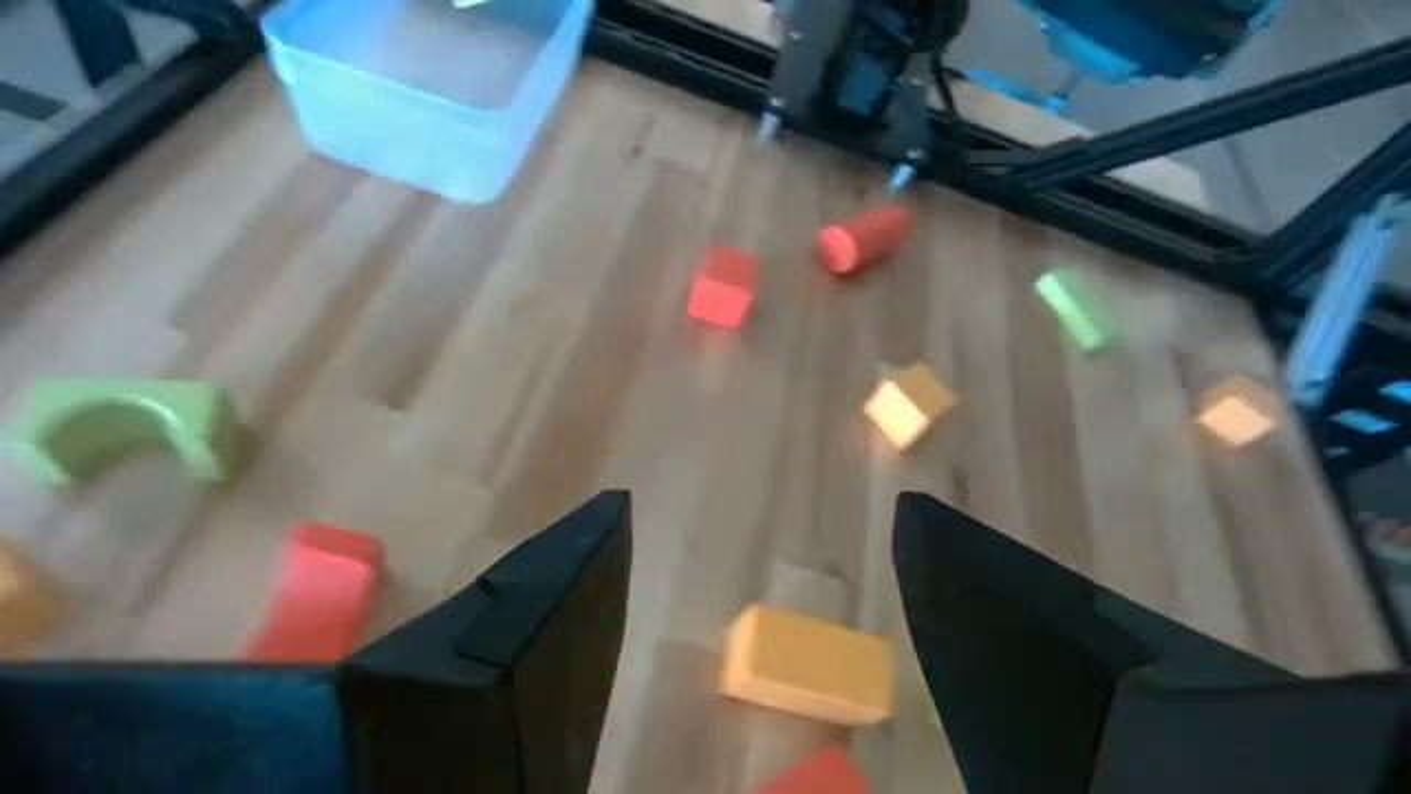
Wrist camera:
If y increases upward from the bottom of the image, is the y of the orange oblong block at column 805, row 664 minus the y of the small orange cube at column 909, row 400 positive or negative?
Negative.
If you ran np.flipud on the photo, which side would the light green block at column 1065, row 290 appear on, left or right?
Right.
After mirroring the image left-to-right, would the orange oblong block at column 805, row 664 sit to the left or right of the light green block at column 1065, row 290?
Right.
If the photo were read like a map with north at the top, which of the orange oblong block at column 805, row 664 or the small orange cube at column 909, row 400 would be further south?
The orange oblong block.
